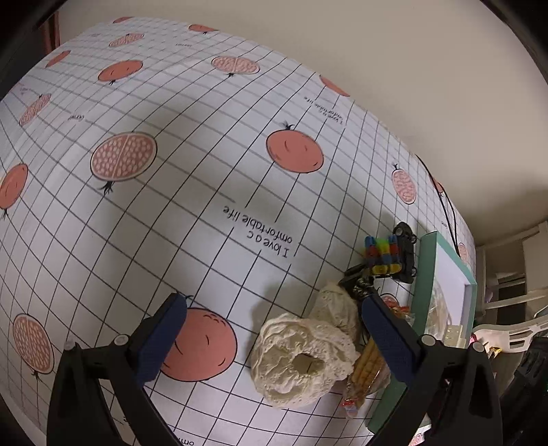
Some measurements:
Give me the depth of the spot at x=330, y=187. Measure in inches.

8.7 inches

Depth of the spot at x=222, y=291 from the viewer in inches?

6.2 inches

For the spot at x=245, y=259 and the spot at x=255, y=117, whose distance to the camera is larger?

the spot at x=255, y=117

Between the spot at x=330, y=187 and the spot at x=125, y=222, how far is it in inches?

8.1 inches

